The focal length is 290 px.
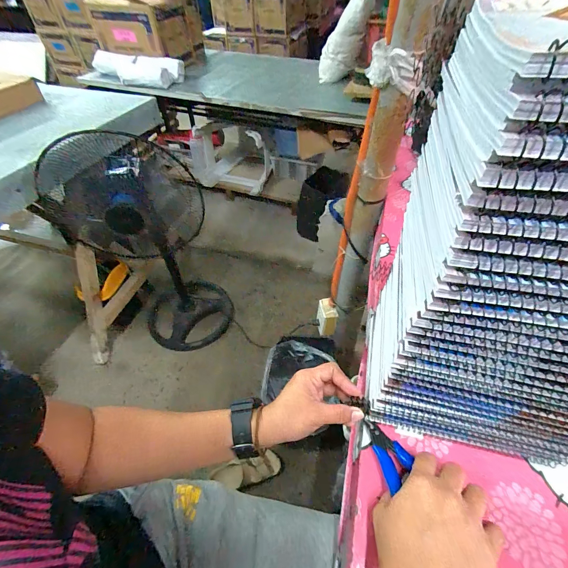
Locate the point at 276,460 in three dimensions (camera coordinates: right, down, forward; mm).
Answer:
(-26, 614, 1012)

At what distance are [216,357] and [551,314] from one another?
1.28 metres

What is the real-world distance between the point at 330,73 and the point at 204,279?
53.44 inches

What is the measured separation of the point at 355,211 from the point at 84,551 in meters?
0.67

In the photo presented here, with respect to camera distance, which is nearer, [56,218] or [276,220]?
[56,218]

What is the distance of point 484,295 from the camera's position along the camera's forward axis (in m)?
0.16

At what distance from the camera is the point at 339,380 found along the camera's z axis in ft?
1.11

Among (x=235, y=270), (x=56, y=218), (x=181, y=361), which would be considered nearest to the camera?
(x=56, y=218)

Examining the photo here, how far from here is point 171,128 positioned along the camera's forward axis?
1969 mm

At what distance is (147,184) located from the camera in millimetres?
870

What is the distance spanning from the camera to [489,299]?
0.536 ft

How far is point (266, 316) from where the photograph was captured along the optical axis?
4.791ft

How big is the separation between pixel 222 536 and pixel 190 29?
2.76m

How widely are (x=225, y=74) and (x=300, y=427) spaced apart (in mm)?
2192

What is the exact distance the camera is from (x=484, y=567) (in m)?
0.21

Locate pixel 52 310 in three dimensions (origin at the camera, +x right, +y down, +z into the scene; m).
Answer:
(-1.344, 0.152, 1.687)

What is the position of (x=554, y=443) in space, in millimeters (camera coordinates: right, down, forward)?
(253, 149, 272)

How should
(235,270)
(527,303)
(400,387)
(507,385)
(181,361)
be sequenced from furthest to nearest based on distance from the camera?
(235,270)
(181,361)
(400,387)
(507,385)
(527,303)

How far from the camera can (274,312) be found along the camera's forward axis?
1468mm

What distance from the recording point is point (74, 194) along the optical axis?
32.70 inches

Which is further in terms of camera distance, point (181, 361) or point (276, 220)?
point (276, 220)

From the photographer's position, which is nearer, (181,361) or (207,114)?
(181,361)

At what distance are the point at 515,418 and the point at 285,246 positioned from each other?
164.3 centimetres
